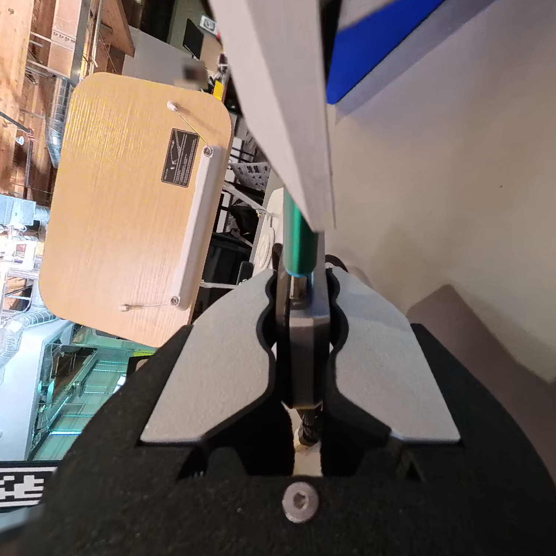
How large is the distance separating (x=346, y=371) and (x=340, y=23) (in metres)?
0.095

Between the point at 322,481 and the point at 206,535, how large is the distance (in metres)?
0.020

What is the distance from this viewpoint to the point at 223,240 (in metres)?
1.916

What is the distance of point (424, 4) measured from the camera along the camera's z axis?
22.5cm

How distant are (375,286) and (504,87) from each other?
0.135 m

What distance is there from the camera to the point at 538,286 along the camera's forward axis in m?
0.114

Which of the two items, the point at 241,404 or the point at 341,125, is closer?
the point at 241,404

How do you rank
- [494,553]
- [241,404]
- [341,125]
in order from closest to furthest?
1. [494,553]
2. [241,404]
3. [341,125]

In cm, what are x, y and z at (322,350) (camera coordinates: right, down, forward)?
(1.4, 2.3, 9.0)

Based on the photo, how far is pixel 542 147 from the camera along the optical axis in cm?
12.6

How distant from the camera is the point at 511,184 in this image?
5.34 inches

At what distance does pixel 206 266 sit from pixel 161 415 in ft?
5.925

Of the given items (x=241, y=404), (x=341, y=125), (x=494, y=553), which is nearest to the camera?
(x=494, y=553)

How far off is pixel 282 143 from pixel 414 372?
6.2 cm

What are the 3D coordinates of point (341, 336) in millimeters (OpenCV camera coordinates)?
(20, 18, 87)

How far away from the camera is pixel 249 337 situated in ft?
0.291

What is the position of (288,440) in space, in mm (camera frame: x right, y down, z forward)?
(4, 58, 102)

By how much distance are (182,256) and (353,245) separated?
225mm

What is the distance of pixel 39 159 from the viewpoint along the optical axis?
5344mm

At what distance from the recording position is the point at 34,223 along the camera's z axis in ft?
15.980

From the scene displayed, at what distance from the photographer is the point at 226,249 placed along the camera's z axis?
5.906 feet
